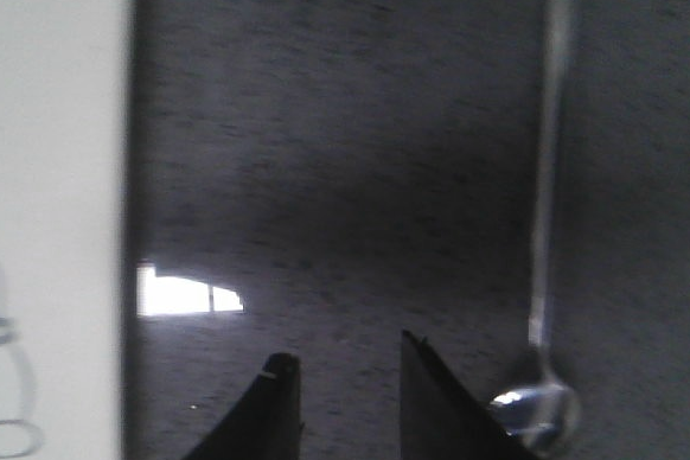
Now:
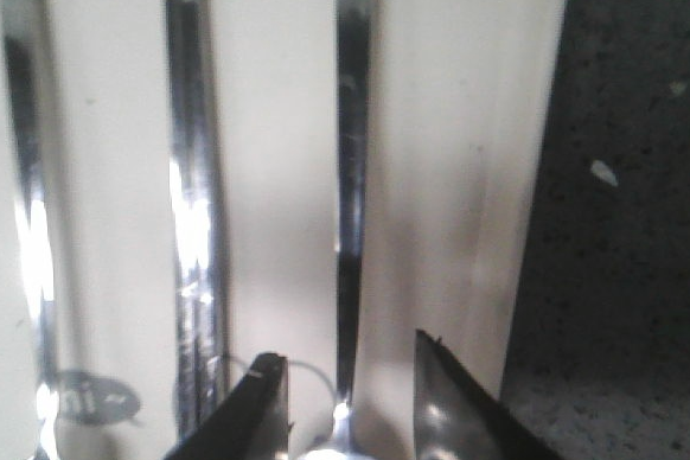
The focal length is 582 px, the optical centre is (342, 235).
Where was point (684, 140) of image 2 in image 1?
[221, 36]
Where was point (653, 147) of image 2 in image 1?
[203, 43]
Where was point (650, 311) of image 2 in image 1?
[232, 165]
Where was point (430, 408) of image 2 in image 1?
on the gripper
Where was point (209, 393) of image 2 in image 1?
out of view
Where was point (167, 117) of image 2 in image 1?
out of view
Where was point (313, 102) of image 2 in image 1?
out of view
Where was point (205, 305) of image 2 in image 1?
out of view
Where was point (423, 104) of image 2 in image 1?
[29, 21]
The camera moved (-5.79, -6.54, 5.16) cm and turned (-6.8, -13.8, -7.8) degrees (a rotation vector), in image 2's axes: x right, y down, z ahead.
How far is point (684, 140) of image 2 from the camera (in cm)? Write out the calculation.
Same point in image 1: (221, 36)
Lens distortion: small
Corrected for the turn = (221, 36) rotated by (6.8, 13.8, 7.8) degrees = (394, -47)
Disparity in x = 394 - 684 = -290 px
Pixels from centre = 394 - 342 = 52 px
Depth = (focal length · move right - pixels from centre · move ahead) / disparity = (582 · (-5.79) - 52 · 5.16) / (-290) = (-3369.78 - 268.32) / (-290) = -3638.1 / (-290) = 12.5 cm
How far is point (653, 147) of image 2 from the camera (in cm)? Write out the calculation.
Same point in image 1: (203, 43)
Lens distortion: small
Corrected for the turn = (203, 43) rotated by (6.8, 13.8, 7.8) degrees = (375, -40)
Disparity in x = 375 - 653 = -278 px
Pixels from centre = 375 - 342 = 33 px
Depth = (focal length · move right - pixels from centre · move ahead) / disparity = (582 · (-5.79) - 33 · 5.16) / (-278) = (-3369.78 - 170.28) / (-278) = -3540.06 / (-278) = 12.7 cm
